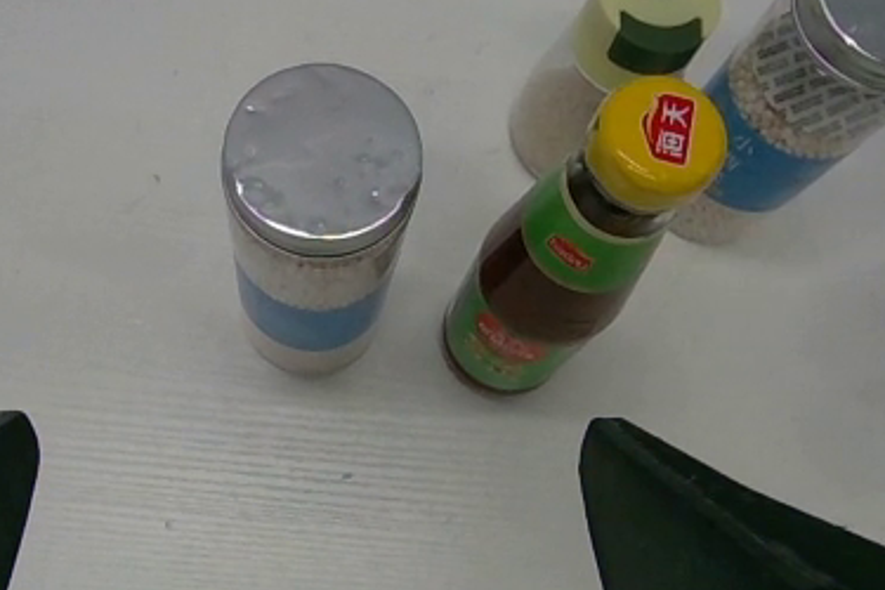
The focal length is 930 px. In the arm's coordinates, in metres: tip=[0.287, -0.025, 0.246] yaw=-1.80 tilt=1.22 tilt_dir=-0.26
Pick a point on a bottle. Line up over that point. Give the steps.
Bottle: at (553, 277)
Where the gripper would land: (282, 563)
Offset right in the image ≈ 0.076 m
Offset up in the image ≈ 0.072 m
Image right, in the arm's axes = (cos(yaw), sin(yaw)) = (cos(-1.80), sin(-1.80)) = (-0.227, -0.974)
Image up, in the arm's axes = (-sin(yaw), cos(yaw)) = (0.974, -0.227)
Move = offset right · image right + offset up · image up = 0.076 · (-0.227, -0.974) + 0.072 · (0.974, -0.227) = (0.053, -0.090) m
Target = tip + move = (0.287, -0.025) + (0.053, -0.090) = (0.340, -0.115) m
Distance to move = √(0.053² + (-0.090)²) = 0.104 m
Already lined up (within 0.02 m)? 0.104 ≥ 0.02, so no
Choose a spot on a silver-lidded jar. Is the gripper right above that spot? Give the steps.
Silver-lidded jar: at (322, 161)
Where the gripper would land: (282, 563)
Offset right in the image ≈ 0.006 m
Offset up in the image ≈ 0.095 m
Image right, in the arm's axes = (cos(yaw), sin(yaw)) = (cos(-1.80), sin(-1.80)) = (-0.227, -0.974)
Image up, in the arm's axes = (-sin(yaw), cos(yaw)) = (0.974, -0.227)
Move = offset right · image right + offset up · image up = 0.006 · (-0.227, -0.974) + 0.095 · (0.974, -0.227) = (0.091, -0.027) m
Target = tip + move = (0.287, -0.025) + (0.091, -0.027) = (0.378, -0.052) m
Distance to move = √(0.091² + (-0.027)²) = 0.095 m
Lined up (within 0.02 m)? 0.095 ≥ 0.02, so no
